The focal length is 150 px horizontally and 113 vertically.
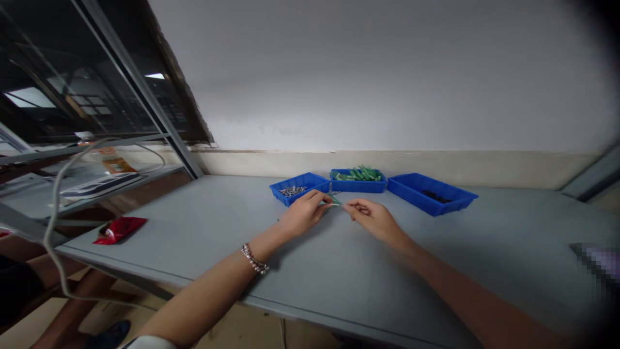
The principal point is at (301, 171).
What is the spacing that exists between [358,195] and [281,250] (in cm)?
26.6

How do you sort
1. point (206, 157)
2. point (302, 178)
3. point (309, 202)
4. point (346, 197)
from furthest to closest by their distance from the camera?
point (206, 157) → point (302, 178) → point (346, 197) → point (309, 202)

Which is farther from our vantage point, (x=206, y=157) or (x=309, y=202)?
(x=206, y=157)

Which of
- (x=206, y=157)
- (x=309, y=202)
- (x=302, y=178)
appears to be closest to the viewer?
(x=309, y=202)

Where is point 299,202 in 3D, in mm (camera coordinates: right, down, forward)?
(-4, 71, 254)

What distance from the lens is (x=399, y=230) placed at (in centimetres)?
21.9

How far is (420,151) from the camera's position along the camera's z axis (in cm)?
40.9

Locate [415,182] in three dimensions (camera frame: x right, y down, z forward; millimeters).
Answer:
(311, 42, 409)

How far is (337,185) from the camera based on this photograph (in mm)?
418

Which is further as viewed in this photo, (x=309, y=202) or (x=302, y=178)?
(x=302, y=178)

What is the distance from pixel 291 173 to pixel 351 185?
231 mm

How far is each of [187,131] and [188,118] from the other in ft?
0.241

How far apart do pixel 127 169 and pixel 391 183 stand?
2.984 ft

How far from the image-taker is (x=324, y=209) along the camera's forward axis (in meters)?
0.273

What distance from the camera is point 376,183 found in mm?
399

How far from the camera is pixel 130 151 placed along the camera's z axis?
29.61 inches

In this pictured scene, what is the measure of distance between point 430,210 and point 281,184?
355 millimetres

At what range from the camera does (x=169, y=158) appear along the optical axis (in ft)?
2.266

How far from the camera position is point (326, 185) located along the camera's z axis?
16.17 inches

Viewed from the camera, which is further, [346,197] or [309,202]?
[346,197]

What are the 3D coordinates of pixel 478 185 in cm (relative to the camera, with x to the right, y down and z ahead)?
(49.3, 5.5, 41.5)

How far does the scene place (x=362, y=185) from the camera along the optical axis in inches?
15.99

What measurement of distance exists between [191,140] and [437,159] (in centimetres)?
83.8
